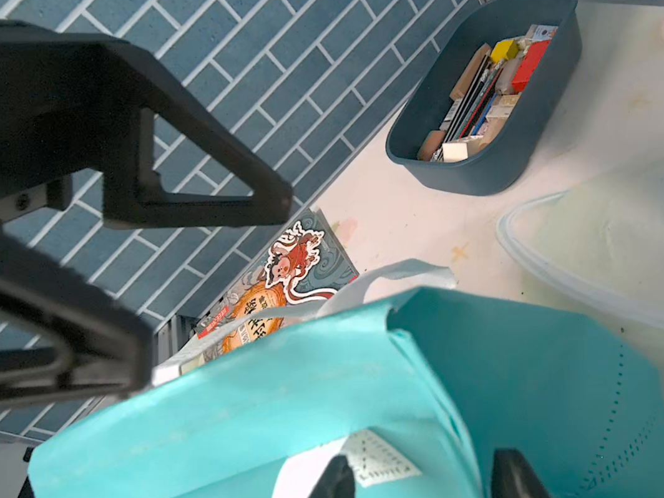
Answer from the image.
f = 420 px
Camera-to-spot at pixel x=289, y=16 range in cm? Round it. It's 61 cm away.
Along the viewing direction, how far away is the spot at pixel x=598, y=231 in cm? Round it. It's roughly 32 cm from the lens.
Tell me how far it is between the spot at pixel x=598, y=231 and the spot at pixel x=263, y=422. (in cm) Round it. approx 30 cm
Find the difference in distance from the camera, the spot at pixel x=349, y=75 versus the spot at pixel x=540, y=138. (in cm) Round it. Looks like 25 cm.
